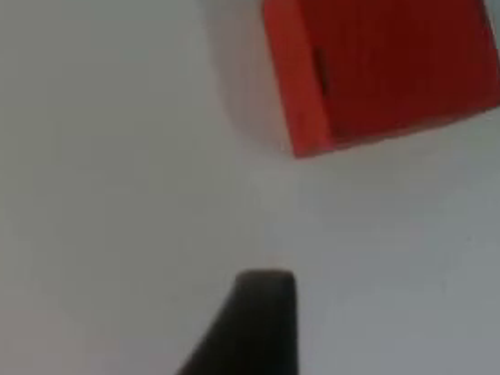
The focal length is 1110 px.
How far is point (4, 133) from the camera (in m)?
0.299
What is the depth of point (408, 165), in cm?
32.2
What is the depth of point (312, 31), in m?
0.276
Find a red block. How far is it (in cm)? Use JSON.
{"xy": [377, 28], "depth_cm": 28.0}
